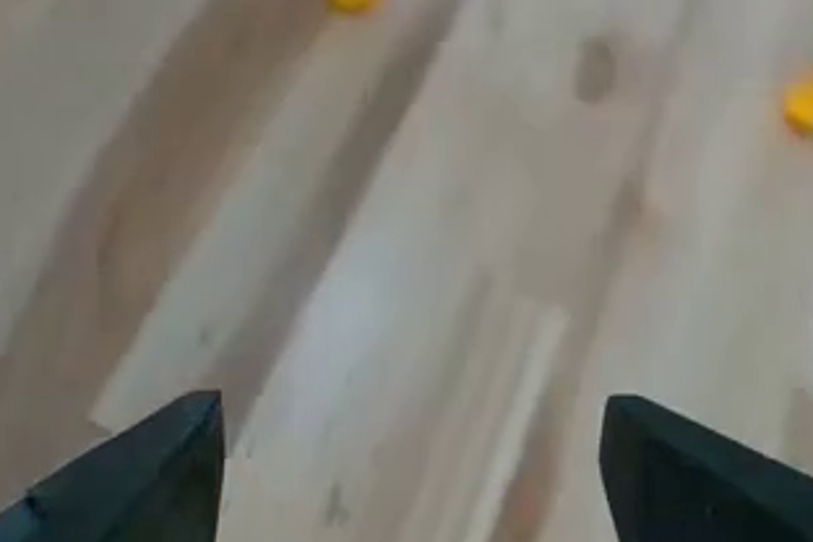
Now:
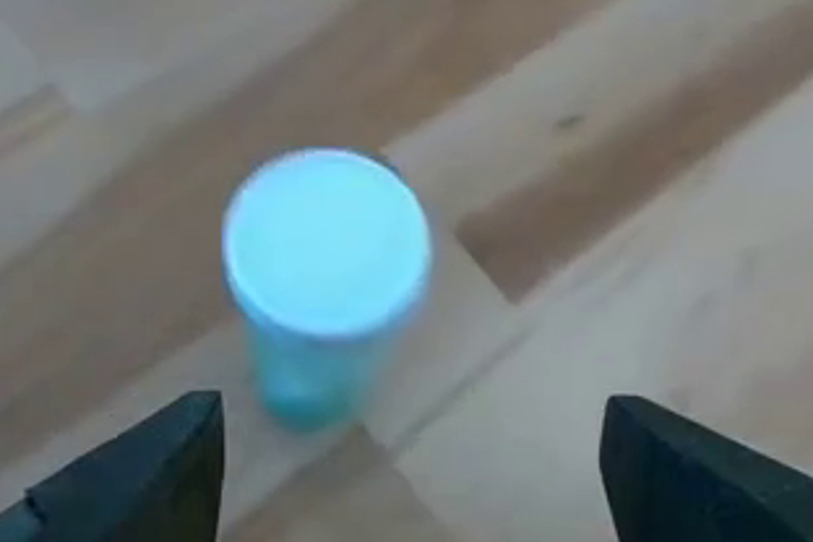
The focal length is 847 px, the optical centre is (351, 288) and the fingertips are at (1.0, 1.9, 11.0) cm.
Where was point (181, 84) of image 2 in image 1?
out of view
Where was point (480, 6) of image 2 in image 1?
[118, 263]
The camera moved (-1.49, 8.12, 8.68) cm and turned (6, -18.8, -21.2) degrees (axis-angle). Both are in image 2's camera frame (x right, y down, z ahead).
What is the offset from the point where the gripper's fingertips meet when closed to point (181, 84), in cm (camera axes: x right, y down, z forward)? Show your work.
Match in image 1: out of view, so can't triangulate
Depth ≈ 19.3 cm
Right of the camera = (x − centre x) × depth / focal length = (181 − 351) × 19.3 / 847 = -3.9 cm
Down from the camera = (y − centre y) × depth / focal length = (84 − 288) × 19.3 / 847 = -4.6 cm
Offset = (right, down, depth) − fingertips = (-3.9, -4.6, 19.3) − (1.0, 1.9, 11.0) = (-4.9, -6.5, 8.3) cm
Between the fingers? no
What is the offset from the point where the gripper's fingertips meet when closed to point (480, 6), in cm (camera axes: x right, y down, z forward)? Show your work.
Match in image 1: (118, 263)
Lens distortion: small
With the camera's turn undone = (118, 263) rotated by (-6, 18.8, 21.2) degrees = (404, 320)
Shift in y = 320 − 6 = 314 px
Pixels from centre = 320 − 288 = 32 px
Depth = (focal length × move down − pixels from centre × move ahead) / shift = (847 × 8.12 − 32 × 8.68) / 314 = (6877.64 − 277.76) / 314 = 6599.88 / 314 = 21.0 cm
Right of the camera = (x − centre x) × depth / focal length = (480 − 351) × 21.0 / 847 = 3.2 cm
Down from the camera = (y − centre y) × depth / focal length = (6 − 288) × 21.0 / 847 = -7.0 cm
Offset = (right, down, depth) − fingertips = (3.2, -7.0, 21.0) − (1.0, 1.9, 11.0) = (2.2, -8.9, 10.0) cm
Between the fingers? no
